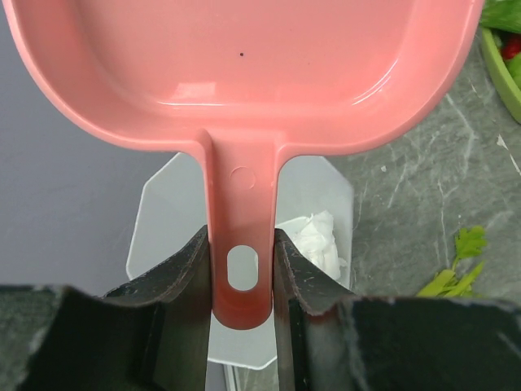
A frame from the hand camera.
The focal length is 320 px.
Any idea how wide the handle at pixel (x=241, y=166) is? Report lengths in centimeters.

~2.4 cm

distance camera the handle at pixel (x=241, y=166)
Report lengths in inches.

~4.4 in

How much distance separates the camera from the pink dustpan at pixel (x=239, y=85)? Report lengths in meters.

~0.117 m

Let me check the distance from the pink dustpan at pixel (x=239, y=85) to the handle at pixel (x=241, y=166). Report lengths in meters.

~0.031 m

